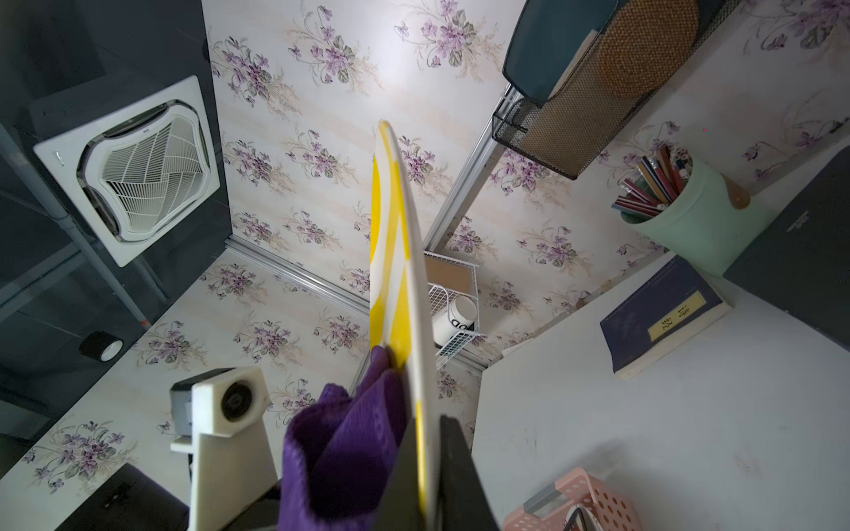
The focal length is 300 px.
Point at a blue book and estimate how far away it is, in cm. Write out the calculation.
Location: (662, 313)
Endpoints: (631, 293), (678, 345)
Size in pixels = sqrt((678 - 631)^2 + (345 - 293)^2) = 70 px
Real size: about 12.5 cm
Distance = focal length * real size / size in pixels = 300 * 12.5 / 70 = 53.6 cm
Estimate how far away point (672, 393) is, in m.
0.431
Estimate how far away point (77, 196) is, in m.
1.582
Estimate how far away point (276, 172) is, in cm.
74.8
